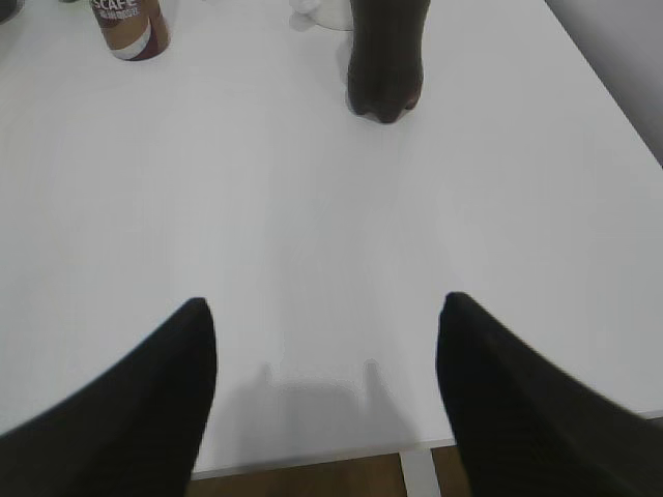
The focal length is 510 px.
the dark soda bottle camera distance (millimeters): 360
